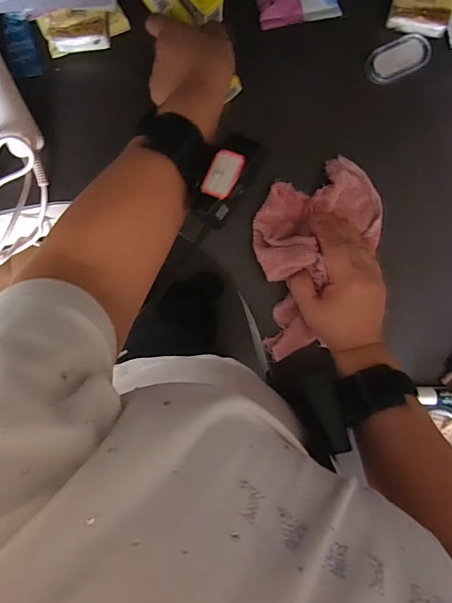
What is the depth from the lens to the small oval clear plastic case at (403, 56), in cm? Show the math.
Opposite edges: (367, 75), (431, 43)
Real size across the line of sight ≈ 7.7 cm
Size in pixels = √((431 - 367)² + (75 - 43)²) = 72 px
Focal length ≈ 400 px
Distance = focal length · real size / size in pixels = 400 · 7.7 / 72 = 42.8 cm
